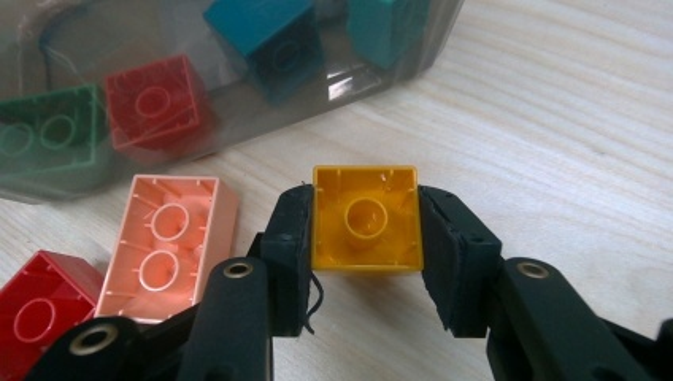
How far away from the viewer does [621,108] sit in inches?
5.57

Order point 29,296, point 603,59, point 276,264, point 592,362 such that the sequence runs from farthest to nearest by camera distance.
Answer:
point 603,59
point 29,296
point 276,264
point 592,362

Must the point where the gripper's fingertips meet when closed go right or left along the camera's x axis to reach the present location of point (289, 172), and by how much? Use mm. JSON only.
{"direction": "left", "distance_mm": 28}

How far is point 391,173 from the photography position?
99 mm

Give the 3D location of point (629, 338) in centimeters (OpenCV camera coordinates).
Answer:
(5.1, 2.6, 5.9)

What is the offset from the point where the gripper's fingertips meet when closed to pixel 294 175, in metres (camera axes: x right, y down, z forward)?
(-0.026, -0.013, 0.030)

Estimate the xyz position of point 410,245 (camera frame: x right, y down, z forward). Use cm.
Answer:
(2.1, 1.5, 9.6)

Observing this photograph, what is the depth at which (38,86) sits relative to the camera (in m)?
0.168

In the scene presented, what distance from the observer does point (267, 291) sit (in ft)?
0.206

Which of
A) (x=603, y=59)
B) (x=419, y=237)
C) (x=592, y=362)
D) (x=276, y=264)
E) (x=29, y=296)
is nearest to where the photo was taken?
(x=592, y=362)

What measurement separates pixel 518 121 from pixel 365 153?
6.5 cm

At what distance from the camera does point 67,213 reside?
144 mm

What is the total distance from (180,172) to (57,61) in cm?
9.8

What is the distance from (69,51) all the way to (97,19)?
2.3 centimetres

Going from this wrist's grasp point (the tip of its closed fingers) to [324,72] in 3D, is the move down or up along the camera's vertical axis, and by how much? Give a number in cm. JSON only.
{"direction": "up", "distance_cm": 5.5}

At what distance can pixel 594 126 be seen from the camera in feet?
0.458

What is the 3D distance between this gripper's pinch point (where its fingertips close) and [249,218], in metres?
0.050

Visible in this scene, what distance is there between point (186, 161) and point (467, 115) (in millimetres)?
121

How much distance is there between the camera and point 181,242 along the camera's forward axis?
11.4cm

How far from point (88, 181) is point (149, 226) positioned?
0.039m

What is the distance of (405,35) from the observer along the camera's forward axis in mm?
121

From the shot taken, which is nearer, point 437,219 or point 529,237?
point 437,219

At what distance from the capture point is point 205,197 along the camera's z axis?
0.122 meters

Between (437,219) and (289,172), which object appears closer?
(437,219)

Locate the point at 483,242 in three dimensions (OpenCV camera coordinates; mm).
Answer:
(30, 10, 69)

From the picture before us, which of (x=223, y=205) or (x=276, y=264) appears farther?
(x=223, y=205)

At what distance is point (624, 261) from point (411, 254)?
0.086 metres
